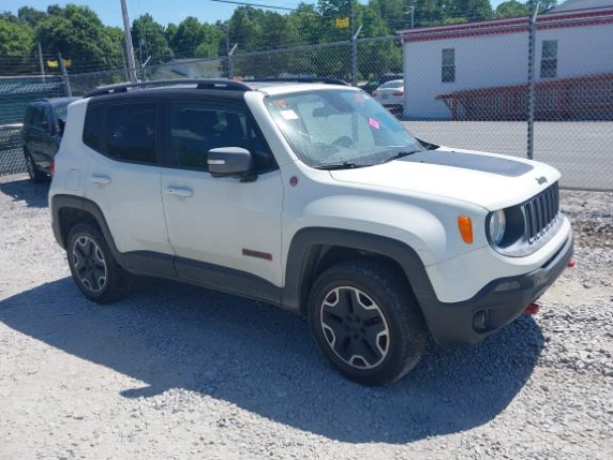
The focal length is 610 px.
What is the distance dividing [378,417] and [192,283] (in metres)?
1.93

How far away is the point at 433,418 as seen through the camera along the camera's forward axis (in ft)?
11.8

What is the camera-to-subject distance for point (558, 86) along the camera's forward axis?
21.5 meters

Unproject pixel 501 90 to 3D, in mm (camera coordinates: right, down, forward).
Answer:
(7198, -5155, 22659)

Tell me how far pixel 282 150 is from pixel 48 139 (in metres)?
8.71

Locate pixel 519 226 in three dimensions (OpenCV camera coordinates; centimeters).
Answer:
(127, -2, 366)

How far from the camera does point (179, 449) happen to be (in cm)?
344

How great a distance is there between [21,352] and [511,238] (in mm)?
3761

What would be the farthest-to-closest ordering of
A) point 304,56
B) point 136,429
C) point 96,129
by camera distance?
point 304,56
point 96,129
point 136,429

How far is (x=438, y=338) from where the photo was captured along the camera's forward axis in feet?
11.7

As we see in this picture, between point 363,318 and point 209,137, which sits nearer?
point 363,318

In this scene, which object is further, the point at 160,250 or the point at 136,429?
the point at 160,250

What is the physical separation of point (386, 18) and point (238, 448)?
256 ft

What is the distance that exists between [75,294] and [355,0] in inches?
2278

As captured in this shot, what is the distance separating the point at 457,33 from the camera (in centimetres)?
2348

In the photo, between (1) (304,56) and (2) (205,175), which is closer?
(2) (205,175)

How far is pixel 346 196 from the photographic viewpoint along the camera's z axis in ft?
12.3

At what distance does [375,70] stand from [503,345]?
2569cm

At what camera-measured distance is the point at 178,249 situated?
15.7 ft

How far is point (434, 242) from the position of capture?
3415 mm

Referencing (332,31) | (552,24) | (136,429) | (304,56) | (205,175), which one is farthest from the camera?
(332,31)

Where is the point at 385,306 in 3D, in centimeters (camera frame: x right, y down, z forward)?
(47, 45, 365)

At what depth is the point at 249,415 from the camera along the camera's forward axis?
3.74 meters
